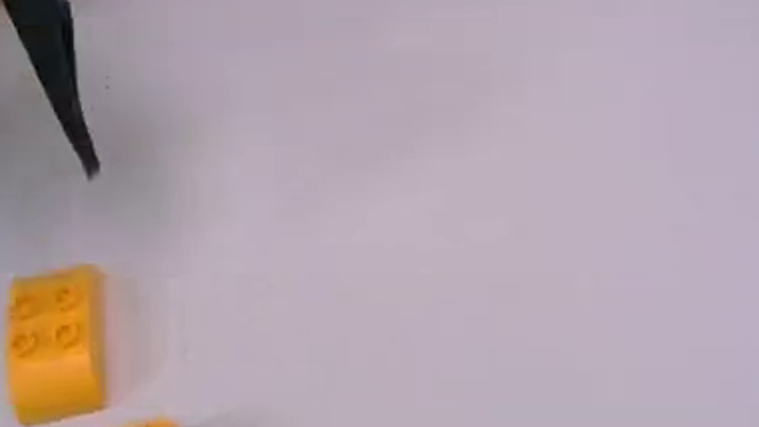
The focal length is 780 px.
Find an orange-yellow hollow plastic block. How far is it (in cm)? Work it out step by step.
Location: (56, 380)
Opposite edges: (51, 273), (57, 417)
Apparent size = √((57 − 51)² + (417 − 273)²) = 144 px
Physical size ≈ 5.6 cm
Depth = focal length × physical size / apparent size = 780 × 5.6 / 144 = 30.3 cm
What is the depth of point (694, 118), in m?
0.373
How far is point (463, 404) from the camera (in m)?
0.298
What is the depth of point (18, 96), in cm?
39.4
